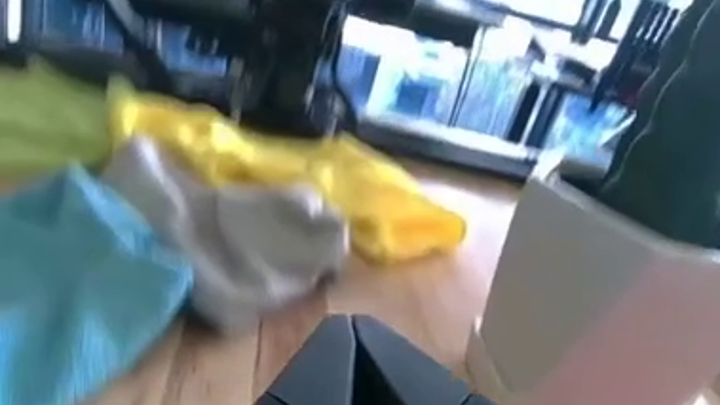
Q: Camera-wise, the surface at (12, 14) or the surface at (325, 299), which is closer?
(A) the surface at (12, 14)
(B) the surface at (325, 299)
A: (B)
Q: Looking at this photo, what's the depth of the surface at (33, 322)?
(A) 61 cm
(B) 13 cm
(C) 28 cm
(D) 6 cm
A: (C)
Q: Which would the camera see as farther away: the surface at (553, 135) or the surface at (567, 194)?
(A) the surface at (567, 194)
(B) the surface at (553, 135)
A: (B)
